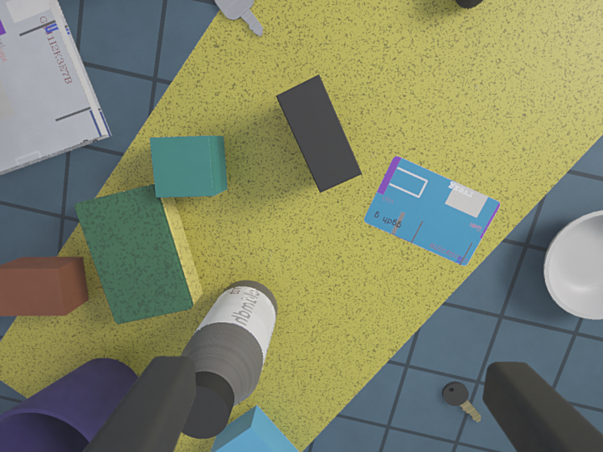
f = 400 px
Input: State the lateral offset of the key at (240, 11) with respect to the gripper tips. Reply in plain English.
Output: Maybe 4.9 centimetres to the left.
Input: Current distance from fingertips to the sponge at (140, 254)? Reply in plain English.
Output: It measures 23.6 centimetres.
Input: How far in the gripper's pointing direction does the card at (430, 211) lie beyond the fingertips? Reply in plain English.
Output: 21.5 centimetres in the pointing direction.
Input: vertical distance from gripper axis to the block at (188, 166) (tool frame)? Reply in plain English.
Output: Target offset 2.9 centimetres up.
Input: Given the wrist camera frame, should the end effector be moved up or down to point directly at the box at (319, 133)? Reply in plain English.
Output: That's a move up.
Input: How much reach is still needed along the approach axis to get level with the box at (319, 133)? Reply in plain English.
Output: Estimated 16.7 centimetres.
Input: From the end effector's own viewpoint, up or down to point at the key at (240, 11)? Reply in plain English.
Output: Direction: up.
Input: what move, relative to the hand itself, reaches the surface at (46, 126)
Reply in plain English.
Output: About 19.1 centimetres to the left, 5.4 centimetres up and 22.2 centimetres forward.
